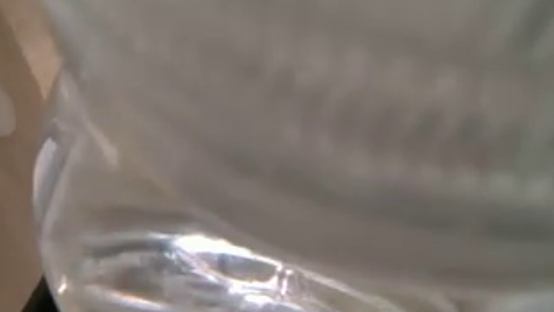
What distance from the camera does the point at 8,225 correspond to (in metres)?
0.436

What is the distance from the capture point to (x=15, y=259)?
16.91 inches

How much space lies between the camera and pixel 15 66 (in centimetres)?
52.7

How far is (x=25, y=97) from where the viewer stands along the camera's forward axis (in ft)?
1.717
